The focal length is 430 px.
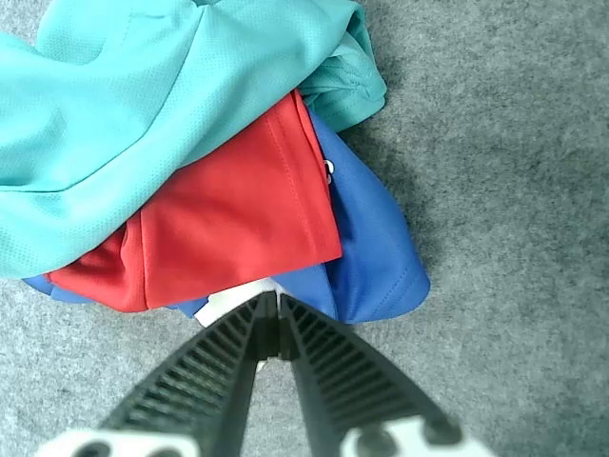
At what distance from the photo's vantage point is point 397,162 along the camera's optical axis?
0.885 feet

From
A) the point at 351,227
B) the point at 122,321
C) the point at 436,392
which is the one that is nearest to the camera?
the point at 351,227

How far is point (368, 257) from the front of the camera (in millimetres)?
240

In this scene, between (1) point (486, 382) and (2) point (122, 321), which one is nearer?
(1) point (486, 382)

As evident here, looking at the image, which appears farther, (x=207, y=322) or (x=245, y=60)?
(x=207, y=322)

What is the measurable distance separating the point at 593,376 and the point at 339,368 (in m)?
0.227

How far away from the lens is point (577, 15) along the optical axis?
0.248 metres

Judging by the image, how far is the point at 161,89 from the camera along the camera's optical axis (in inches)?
7.28

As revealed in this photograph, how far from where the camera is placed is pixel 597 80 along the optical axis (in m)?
0.246

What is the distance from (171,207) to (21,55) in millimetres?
88

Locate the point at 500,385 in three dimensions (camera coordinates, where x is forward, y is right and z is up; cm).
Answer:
(25.7, 11.7, -9.3)

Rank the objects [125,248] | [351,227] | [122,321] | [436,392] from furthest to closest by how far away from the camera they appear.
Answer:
[122,321] → [436,392] → [351,227] → [125,248]

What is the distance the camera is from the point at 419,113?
0.266 m

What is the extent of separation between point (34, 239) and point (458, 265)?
0.223m

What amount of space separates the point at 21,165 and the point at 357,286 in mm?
176

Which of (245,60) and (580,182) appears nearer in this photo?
(245,60)

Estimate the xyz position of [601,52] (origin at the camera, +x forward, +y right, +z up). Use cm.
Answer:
(24.6, 17.2, 10.2)

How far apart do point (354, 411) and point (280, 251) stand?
0.136m

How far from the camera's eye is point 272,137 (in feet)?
0.731

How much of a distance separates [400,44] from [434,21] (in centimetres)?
2.4

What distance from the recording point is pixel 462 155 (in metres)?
0.262

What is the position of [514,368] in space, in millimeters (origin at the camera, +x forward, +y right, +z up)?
(256, 125, -83)

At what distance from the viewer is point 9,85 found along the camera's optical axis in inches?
7.27
